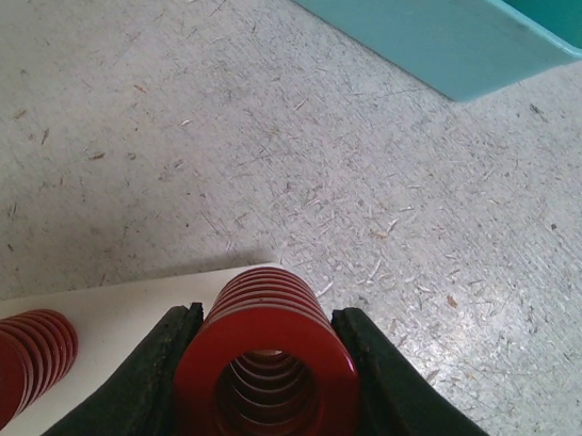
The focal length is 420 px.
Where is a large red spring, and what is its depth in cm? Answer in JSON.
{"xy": [265, 369], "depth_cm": 9.6}
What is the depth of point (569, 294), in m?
0.20
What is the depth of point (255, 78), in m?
0.21
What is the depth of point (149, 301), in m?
0.18
